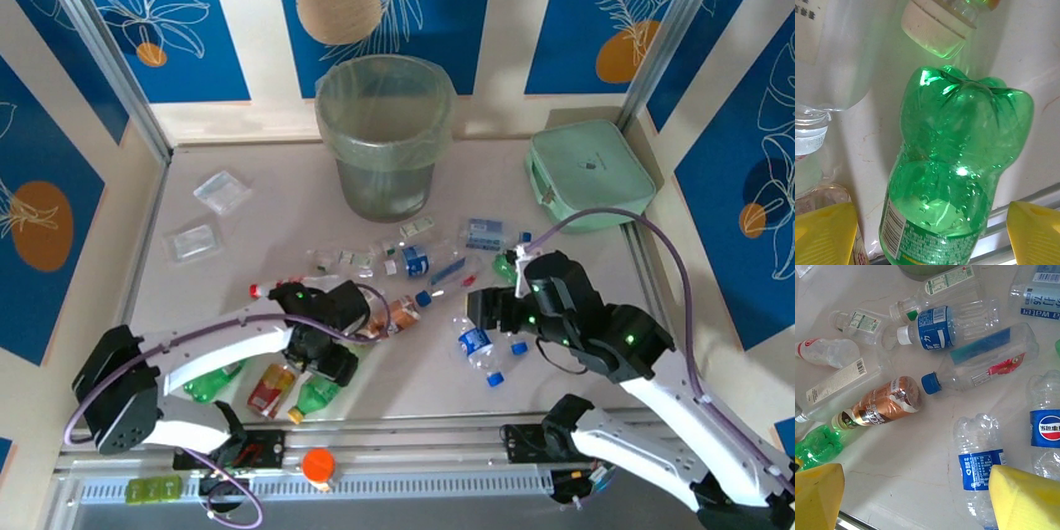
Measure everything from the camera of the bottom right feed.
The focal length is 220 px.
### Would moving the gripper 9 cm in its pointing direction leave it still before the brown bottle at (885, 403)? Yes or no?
Yes.

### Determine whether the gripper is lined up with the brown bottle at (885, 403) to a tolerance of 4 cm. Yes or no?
No.

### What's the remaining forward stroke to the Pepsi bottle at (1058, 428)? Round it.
Approximately 0.12 m.

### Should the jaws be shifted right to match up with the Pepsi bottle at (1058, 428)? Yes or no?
Yes.

